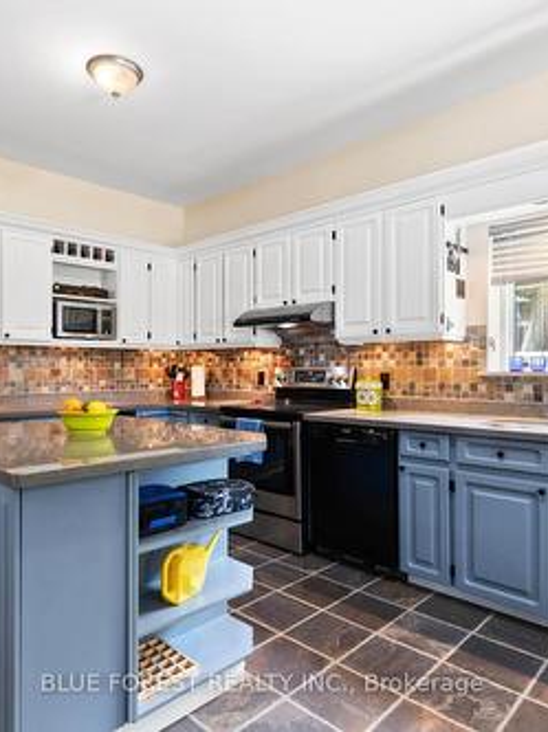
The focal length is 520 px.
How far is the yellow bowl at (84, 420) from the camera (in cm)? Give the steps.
Opposite edges: (61, 418), (115, 416)
Real size ≈ 21.9 cm
Apparent size = √((115 − 61)² + (418 − 416)²) = 54 px
Distance from the camera = focal length × real size / apparent size = 520 × 21.9 / 54 = 210.9 cm
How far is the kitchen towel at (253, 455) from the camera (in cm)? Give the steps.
Opposite edges: (250, 417), (251, 463)
Real size ≈ 30.2 cm
Apparent size = √((251 − 250)² + (463 − 417)²) = 46 px
Distance from the camera = focal length × real size / apparent size = 520 × 30.2 / 46 = 341.4 cm
